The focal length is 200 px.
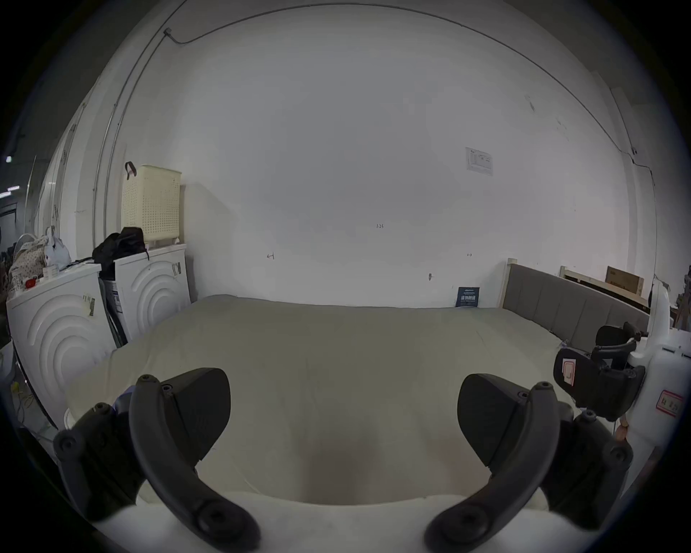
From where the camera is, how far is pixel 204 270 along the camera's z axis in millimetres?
1186

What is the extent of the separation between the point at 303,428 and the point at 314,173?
1.152 m

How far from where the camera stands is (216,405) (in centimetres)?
6.6

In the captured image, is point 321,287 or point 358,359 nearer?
point 358,359

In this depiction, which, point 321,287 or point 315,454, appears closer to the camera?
point 315,454

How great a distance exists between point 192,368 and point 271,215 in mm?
901

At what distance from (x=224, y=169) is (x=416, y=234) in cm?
126.2

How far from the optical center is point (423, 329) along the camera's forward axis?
87.4cm

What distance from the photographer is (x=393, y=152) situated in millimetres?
1019

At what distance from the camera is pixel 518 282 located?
3.222ft

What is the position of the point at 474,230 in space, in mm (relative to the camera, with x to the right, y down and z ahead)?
(819, -295, 1117)

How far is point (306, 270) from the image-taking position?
1180 mm

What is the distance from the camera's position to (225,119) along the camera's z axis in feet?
3.082

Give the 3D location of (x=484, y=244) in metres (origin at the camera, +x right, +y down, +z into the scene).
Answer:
(0.914, -0.215, 1.135)

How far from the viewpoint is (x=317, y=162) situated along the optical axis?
103.5 centimetres

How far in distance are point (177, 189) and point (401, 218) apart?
1.460m

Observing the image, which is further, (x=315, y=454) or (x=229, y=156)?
(x=229, y=156)

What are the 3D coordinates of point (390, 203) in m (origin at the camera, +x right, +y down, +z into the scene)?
(0.252, -0.417, 1.091)

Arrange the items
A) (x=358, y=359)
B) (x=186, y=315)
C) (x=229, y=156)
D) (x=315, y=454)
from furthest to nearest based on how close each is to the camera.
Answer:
1. (x=229, y=156)
2. (x=186, y=315)
3. (x=358, y=359)
4. (x=315, y=454)

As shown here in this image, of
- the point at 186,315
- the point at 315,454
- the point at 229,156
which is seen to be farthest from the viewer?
the point at 229,156

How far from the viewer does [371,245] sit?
1.145m

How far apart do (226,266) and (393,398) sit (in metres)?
1.205

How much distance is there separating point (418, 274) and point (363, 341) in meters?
0.616
